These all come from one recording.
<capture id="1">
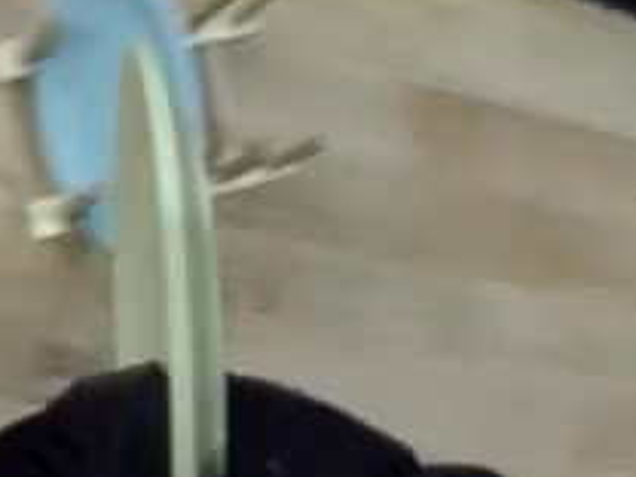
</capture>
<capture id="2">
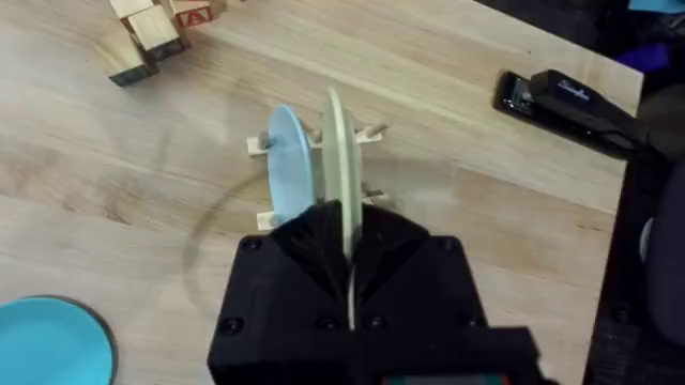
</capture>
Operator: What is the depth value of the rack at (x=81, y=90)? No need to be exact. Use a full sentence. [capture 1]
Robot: The range from the camera to the rack at (x=81, y=90) is 18 inches.
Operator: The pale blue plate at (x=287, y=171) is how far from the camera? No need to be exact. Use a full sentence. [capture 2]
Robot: In camera coordinates, the pale blue plate at (x=287, y=171) has a depth of 12 inches.
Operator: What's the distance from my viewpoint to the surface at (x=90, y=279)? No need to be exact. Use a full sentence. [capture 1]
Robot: The camera is separated from the surface at (x=90, y=279) by 19 inches.
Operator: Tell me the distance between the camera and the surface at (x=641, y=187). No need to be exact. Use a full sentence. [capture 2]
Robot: The distance from the camera to the surface at (x=641, y=187) is 61 inches.
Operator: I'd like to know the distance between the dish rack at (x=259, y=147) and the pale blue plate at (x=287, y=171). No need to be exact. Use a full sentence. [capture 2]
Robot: The direct distance between the dish rack at (x=259, y=147) and the pale blue plate at (x=287, y=171) works out to 2 inches.
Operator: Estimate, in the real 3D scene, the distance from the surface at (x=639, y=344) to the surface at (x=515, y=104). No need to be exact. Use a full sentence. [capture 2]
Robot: Measured point to point, the surface at (x=639, y=344) and the surface at (x=515, y=104) are 66 inches apart.
